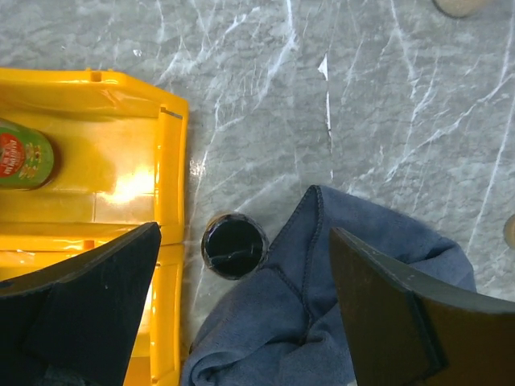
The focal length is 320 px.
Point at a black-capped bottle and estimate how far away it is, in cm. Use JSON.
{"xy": [233, 246], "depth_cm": 19.2}
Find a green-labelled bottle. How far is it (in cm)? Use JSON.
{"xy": [24, 153], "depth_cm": 22.1}
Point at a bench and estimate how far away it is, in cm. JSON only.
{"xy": [362, 97], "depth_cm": 31.4}
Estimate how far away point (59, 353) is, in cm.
7.7
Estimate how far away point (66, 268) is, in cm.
8.9
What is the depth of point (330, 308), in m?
0.292
